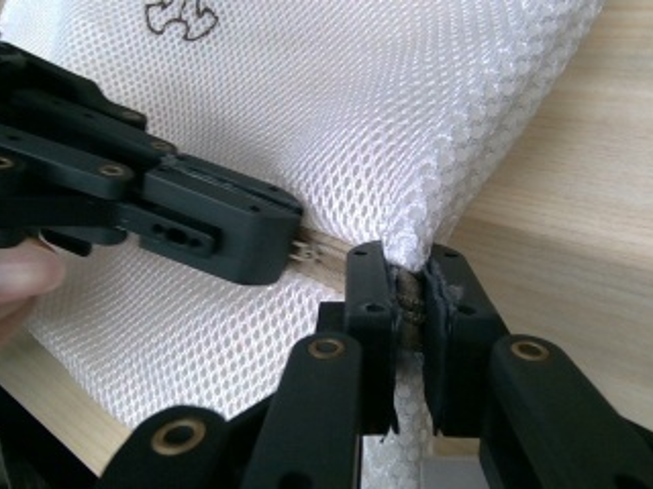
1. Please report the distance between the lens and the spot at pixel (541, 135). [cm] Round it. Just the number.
13
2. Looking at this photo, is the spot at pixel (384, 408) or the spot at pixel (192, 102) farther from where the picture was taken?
spot at pixel (192, 102)
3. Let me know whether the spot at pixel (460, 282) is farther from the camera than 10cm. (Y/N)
N
